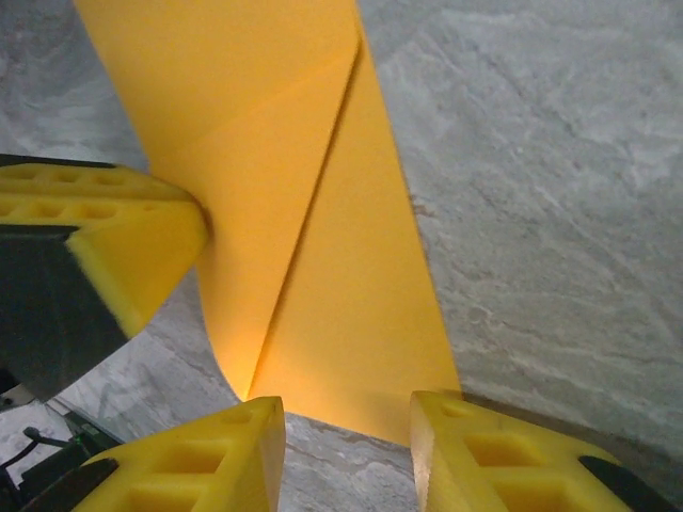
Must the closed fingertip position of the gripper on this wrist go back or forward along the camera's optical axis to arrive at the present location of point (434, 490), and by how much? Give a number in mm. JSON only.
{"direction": "back", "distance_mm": 21}

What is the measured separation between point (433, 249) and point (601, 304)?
3.1 centimetres

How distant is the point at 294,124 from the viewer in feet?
0.320

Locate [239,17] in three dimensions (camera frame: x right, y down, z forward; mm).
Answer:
(-24, -56, 97)

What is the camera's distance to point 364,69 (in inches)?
3.19

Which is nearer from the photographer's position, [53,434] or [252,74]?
[252,74]

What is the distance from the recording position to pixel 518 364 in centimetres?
8.2

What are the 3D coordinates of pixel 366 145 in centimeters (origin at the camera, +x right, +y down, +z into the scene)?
(0.5, -2.3, 8.7)

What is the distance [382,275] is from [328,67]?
4.7cm

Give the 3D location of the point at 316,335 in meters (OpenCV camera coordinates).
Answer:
(-0.008, 0.023, 0.122)

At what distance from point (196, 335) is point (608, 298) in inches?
6.18

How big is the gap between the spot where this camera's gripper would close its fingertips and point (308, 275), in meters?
0.038

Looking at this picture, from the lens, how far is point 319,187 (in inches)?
3.92

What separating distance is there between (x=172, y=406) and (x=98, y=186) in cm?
15.5

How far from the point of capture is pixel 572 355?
7.5cm

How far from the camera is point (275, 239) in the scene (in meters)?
0.117

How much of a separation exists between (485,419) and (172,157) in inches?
4.77

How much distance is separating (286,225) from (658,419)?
0.289 feet

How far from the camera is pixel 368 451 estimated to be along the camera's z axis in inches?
5.00

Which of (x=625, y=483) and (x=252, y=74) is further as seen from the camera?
(x=252, y=74)

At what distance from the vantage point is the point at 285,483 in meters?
0.175

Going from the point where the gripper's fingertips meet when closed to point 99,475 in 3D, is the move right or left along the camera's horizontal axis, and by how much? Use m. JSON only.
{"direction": "left", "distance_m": 0.037}

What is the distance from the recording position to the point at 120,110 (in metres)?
0.151

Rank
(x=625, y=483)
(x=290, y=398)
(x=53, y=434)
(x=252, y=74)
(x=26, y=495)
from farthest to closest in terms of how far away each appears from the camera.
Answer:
(x=53, y=434) > (x=26, y=495) > (x=290, y=398) > (x=252, y=74) > (x=625, y=483)

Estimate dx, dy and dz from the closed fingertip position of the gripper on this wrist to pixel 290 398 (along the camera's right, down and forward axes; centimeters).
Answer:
(-1.9, 1.4, 5.1)

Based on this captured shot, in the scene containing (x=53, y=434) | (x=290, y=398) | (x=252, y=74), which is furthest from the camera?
(x=53, y=434)

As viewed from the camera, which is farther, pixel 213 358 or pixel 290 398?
pixel 213 358
